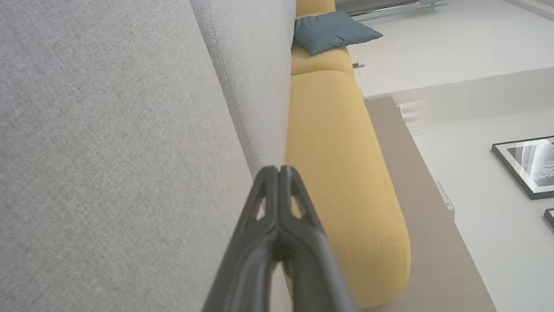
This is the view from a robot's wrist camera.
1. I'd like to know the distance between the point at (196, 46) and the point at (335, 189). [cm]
about 67.7 cm
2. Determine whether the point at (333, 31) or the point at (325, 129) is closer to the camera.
the point at (325, 129)
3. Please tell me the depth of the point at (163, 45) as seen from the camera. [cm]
about 28.6 cm
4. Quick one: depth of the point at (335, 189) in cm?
about 95.8 cm
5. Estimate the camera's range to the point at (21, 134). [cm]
about 14.7 cm
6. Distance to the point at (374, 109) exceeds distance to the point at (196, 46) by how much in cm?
about 156.1 cm
